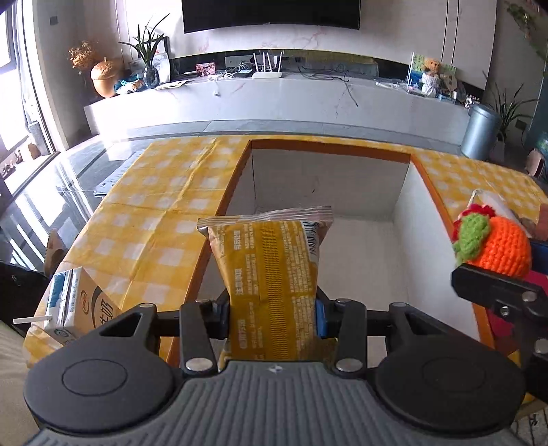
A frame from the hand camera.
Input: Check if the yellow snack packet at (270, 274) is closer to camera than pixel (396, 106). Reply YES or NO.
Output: YES
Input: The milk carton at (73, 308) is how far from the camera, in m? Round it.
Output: ~0.15 m
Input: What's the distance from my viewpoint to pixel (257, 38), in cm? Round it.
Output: ~144 cm
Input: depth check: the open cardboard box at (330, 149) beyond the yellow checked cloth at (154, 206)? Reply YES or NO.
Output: NO
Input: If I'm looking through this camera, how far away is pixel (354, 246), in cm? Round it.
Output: ~32 cm
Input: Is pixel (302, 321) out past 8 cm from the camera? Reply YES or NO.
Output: YES
